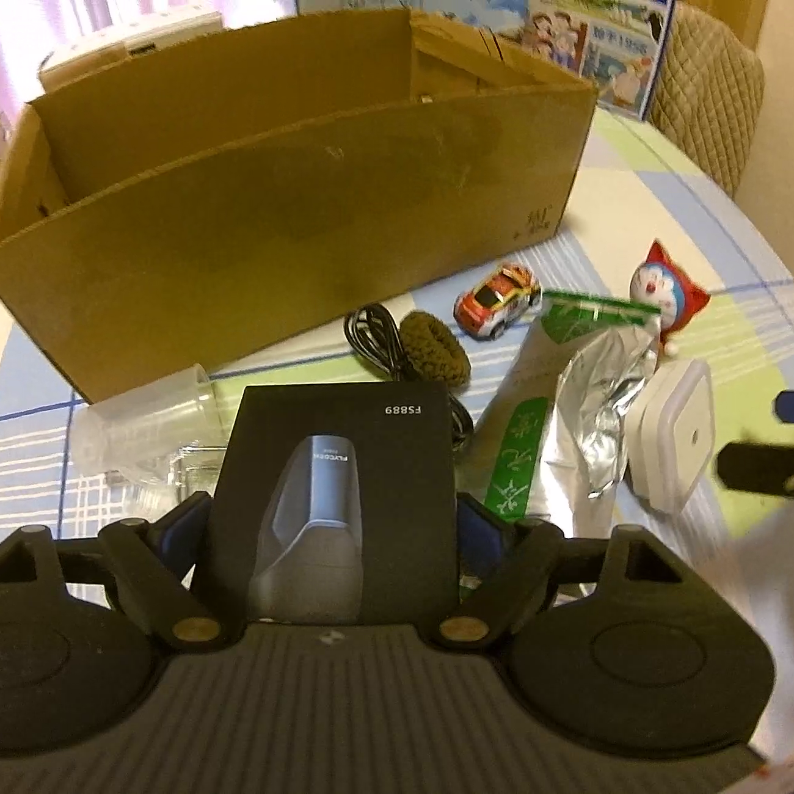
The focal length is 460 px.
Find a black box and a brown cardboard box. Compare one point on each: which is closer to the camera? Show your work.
Black box: at (332, 522), depth ≈ 12.3 cm
Brown cardboard box: at (203, 200), depth ≈ 16.1 cm
Depths: 12.3 < 16.1
Answer: black box
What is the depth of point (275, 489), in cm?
13.6
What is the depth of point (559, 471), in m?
0.164
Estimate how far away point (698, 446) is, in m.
0.174
